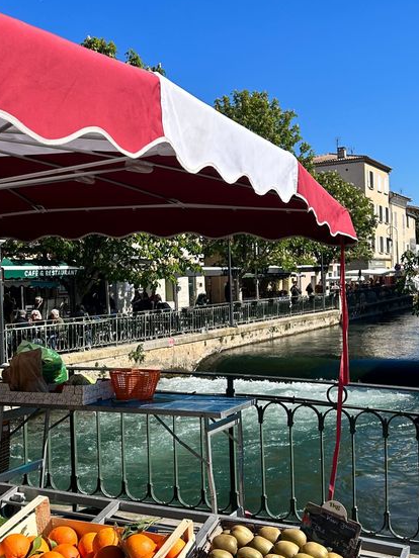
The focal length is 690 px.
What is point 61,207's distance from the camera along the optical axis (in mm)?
5484

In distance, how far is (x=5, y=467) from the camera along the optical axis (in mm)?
5600

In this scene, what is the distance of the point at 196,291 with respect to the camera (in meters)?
44.3

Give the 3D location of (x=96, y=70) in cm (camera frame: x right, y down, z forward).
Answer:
(-37, -69, 227)

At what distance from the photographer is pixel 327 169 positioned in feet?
241

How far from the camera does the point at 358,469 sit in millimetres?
11890

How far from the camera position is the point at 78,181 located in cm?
474

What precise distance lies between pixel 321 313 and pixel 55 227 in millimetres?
32237

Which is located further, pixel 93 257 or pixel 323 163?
pixel 323 163

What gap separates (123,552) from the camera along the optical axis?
269 cm

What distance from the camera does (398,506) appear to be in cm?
1063

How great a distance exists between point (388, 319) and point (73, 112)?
4807cm

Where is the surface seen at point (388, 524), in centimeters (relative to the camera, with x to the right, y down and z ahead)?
(136, 188, 533)

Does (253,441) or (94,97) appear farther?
(253,441)

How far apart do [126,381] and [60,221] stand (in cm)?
178

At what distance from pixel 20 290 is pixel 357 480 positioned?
2371 centimetres

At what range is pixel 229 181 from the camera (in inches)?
114

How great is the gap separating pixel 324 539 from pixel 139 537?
2.49 ft

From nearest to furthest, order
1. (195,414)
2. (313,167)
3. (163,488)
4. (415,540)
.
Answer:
(195,414), (415,540), (163,488), (313,167)

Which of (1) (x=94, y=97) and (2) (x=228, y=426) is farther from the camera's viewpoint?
(2) (x=228, y=426)

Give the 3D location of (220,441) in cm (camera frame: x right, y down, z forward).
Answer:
(20, 321, 1359)

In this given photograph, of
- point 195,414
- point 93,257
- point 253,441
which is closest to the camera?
point 195,414

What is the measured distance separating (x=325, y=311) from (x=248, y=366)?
46.5 feet
